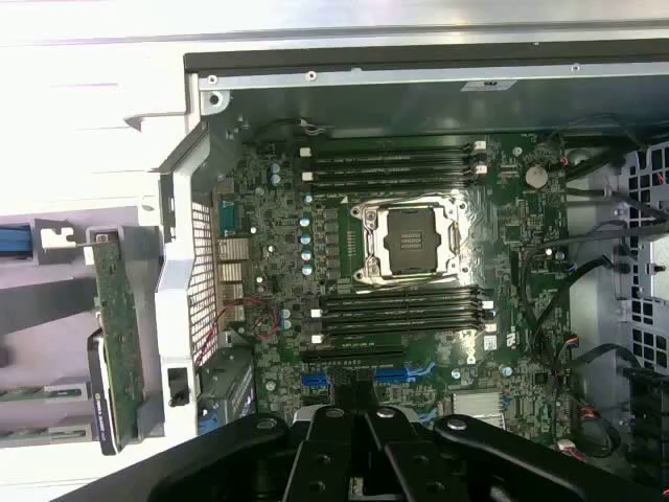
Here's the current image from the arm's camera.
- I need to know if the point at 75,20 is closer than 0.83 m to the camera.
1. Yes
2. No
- 1. Yes
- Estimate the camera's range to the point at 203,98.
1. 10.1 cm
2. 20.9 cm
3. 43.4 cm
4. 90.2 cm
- 2. 20.9 cm
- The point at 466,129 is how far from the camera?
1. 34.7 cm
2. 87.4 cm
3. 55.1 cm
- 1. 34.7 cm
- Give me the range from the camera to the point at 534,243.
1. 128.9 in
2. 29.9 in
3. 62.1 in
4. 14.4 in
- 4. 14.4 in
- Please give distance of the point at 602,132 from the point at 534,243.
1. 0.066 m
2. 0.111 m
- 2. 0.111 m
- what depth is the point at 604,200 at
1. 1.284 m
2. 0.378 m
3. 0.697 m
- 2. 0.378 m
